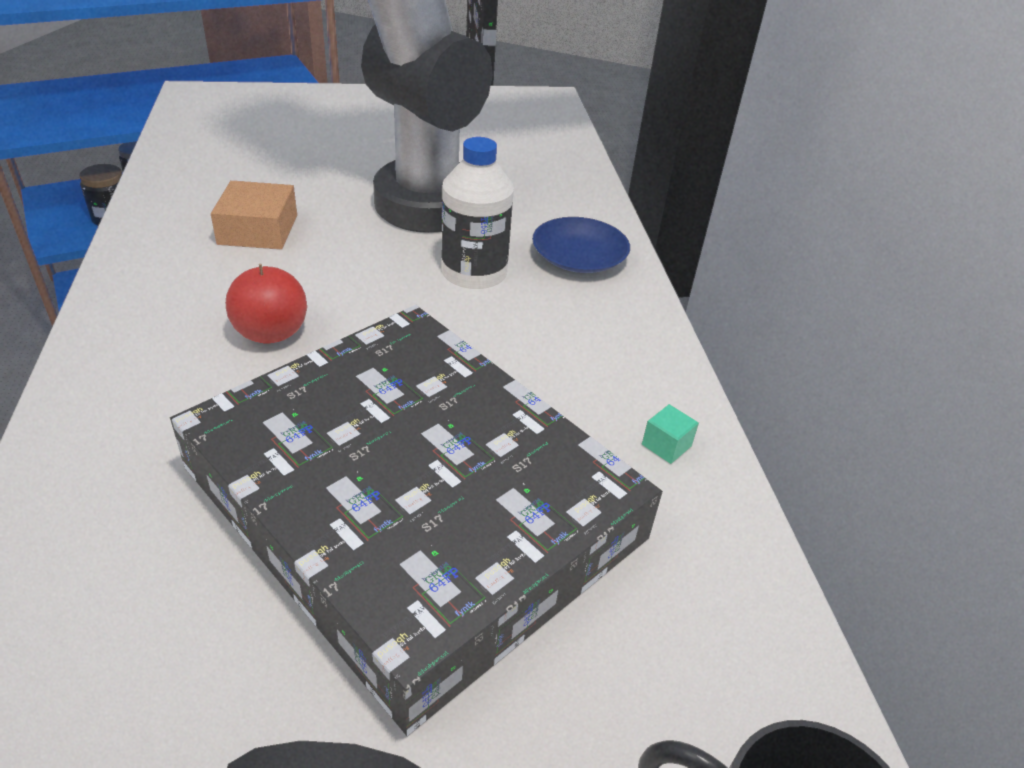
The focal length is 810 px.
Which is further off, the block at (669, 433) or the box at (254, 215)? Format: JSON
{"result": "box"}
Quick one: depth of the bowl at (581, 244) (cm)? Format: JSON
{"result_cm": 84.1}
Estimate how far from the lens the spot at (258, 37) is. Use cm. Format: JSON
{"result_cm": 220.6}
